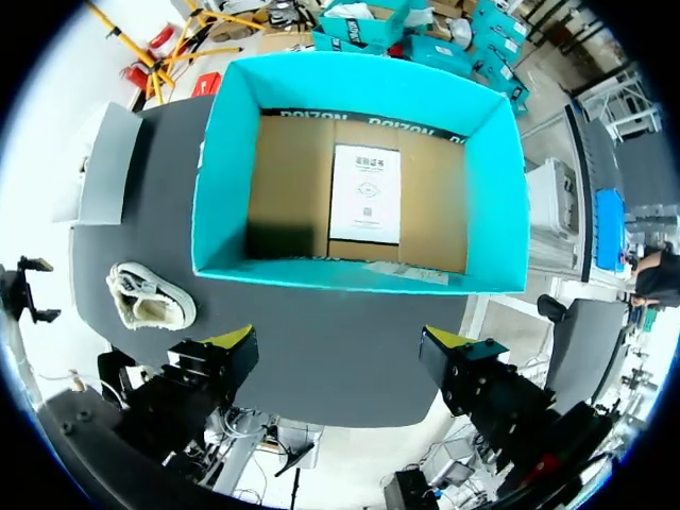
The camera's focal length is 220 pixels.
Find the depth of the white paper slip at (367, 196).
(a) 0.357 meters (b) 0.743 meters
(a)
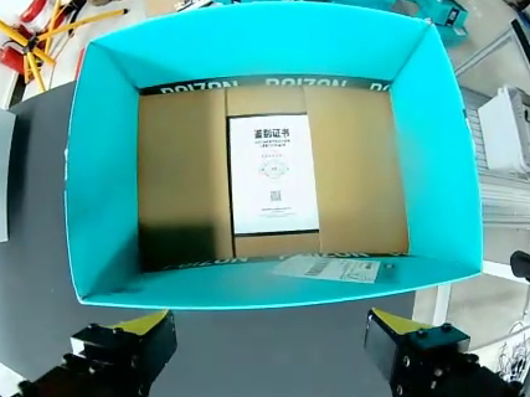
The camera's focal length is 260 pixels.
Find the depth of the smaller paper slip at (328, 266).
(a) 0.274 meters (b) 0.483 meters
(a)
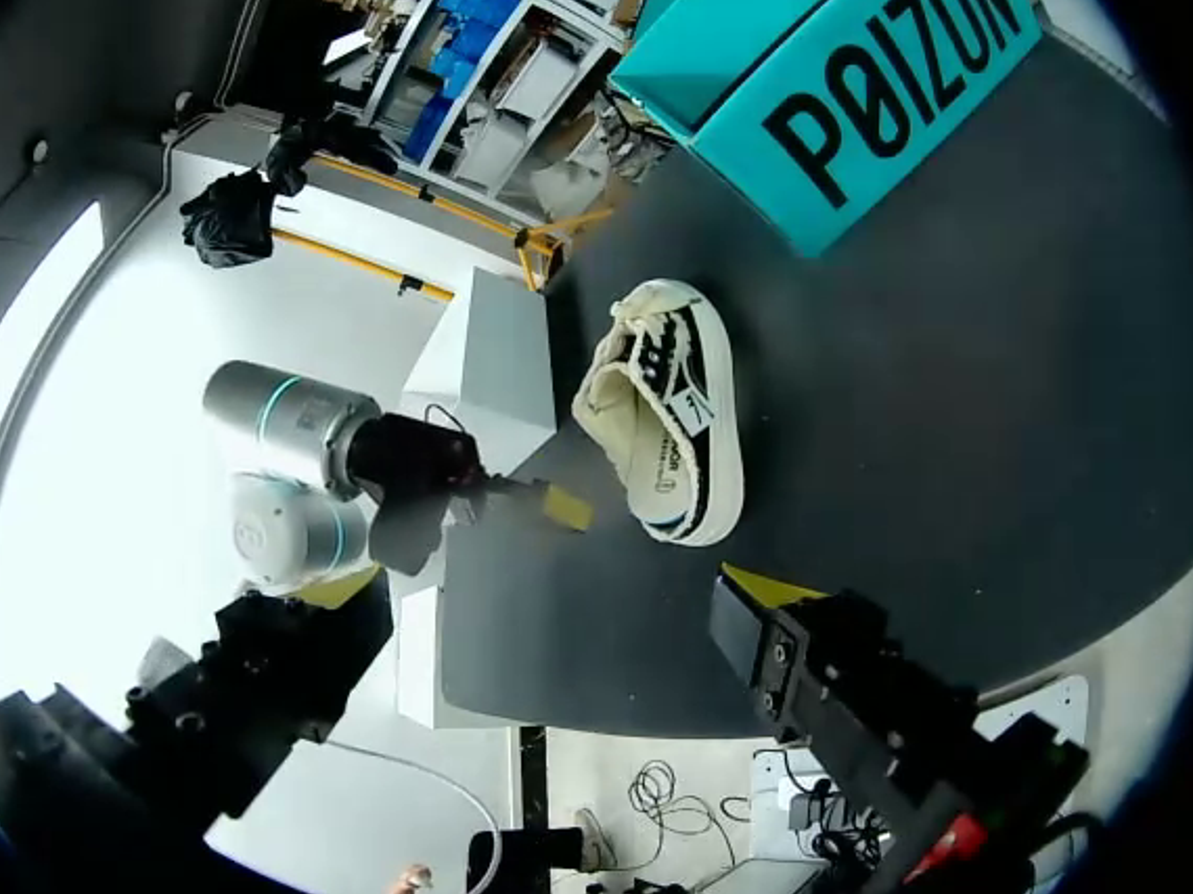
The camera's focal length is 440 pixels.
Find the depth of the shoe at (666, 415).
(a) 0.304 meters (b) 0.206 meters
(a)
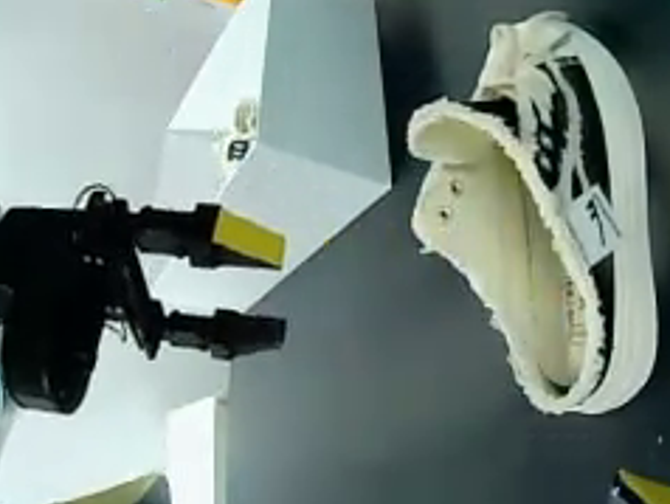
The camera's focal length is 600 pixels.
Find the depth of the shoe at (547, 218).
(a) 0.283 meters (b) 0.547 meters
(a)
